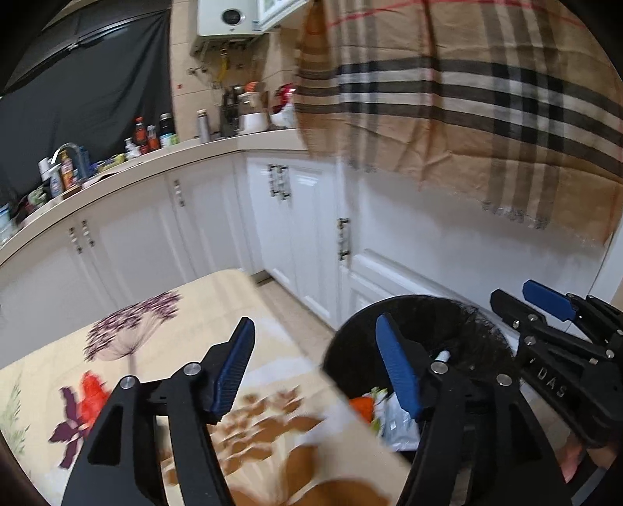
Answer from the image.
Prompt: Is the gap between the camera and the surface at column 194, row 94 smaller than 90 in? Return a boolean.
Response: true

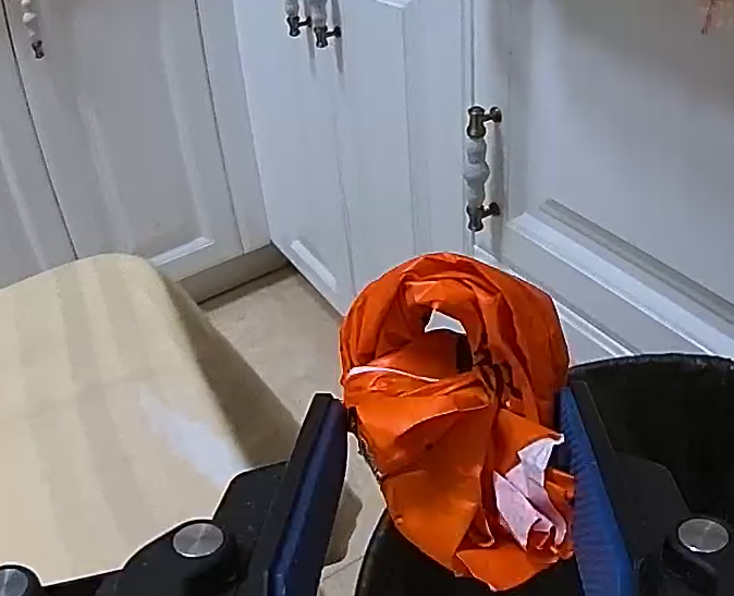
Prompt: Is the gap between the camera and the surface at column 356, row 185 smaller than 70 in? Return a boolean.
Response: true

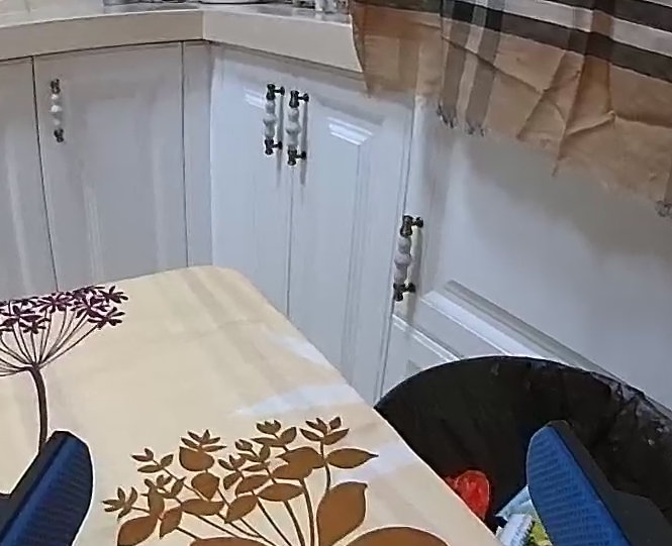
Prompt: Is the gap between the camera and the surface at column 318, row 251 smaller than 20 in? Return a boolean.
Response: false

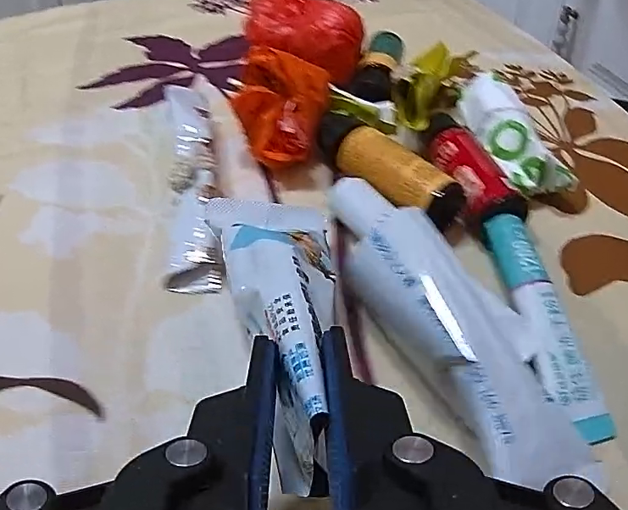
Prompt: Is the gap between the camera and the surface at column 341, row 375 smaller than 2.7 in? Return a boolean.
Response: false

